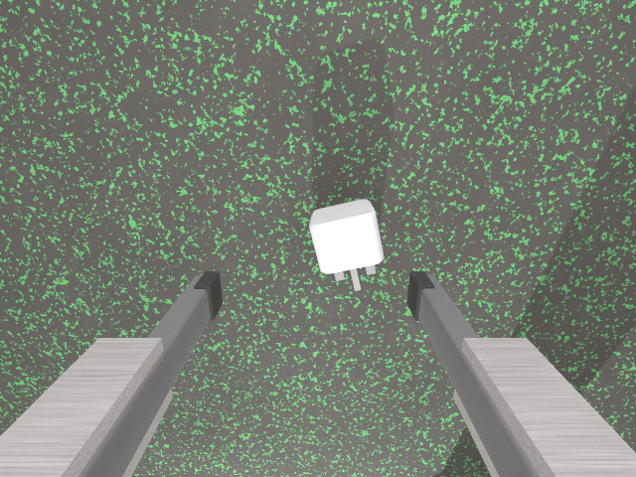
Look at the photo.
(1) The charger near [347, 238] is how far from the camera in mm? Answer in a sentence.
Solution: The charger near [347, 238] sits 189 millimetres from the camera.
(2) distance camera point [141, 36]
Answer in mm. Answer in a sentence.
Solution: Point [141, 36] is at a depth of 193 millimetres.
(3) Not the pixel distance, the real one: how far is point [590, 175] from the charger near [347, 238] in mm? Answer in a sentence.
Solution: As the crow flies, point [590, 175] to the charger near [347, 238] is 165 millimetres.
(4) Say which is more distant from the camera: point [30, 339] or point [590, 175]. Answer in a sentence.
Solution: Of point [30, 339] and point [590, 175], the more remote from the camera is point [30, 339].
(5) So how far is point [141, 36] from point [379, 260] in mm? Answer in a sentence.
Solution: In the real scene, point [141, 36] and point [379, 260] are separated by 194 millimetres, point to point.
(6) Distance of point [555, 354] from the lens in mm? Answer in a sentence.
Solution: In camera coordinates, point [555, 354] has a depth of 257 millimetres.
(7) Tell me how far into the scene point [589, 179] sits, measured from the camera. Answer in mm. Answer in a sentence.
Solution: From the look of it, point [589, 179] is 211 millimetres from the camera.
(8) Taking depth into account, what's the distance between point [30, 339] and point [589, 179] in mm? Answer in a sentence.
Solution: The straight-line distance between point [30, 339] and point [589, 179] is 438 millimetres.
